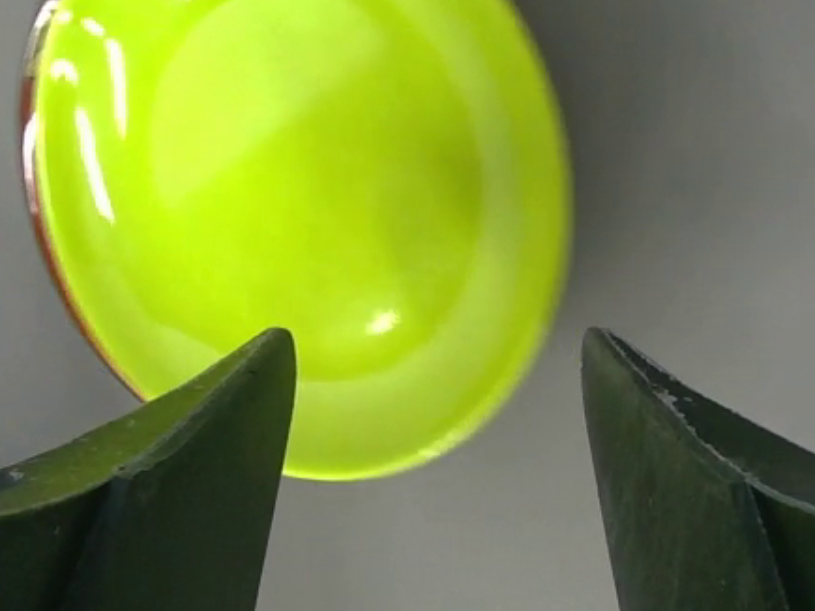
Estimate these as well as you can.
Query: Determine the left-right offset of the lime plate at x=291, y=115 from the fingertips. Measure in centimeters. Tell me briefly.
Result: For the lime plate at x=291, y=115: 4 cm to the left.
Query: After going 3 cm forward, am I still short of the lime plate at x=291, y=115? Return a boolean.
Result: True
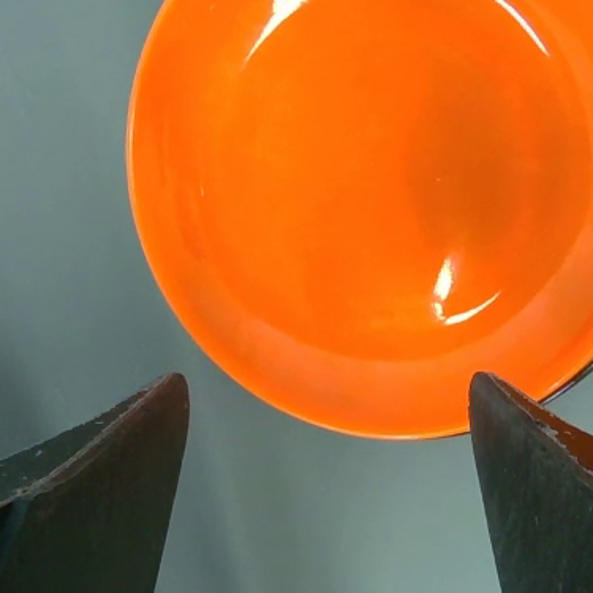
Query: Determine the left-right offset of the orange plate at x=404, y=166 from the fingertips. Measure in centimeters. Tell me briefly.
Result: For the orange plate at x=404, y=166: 2 cm to the right.
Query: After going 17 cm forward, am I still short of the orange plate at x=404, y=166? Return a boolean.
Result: False
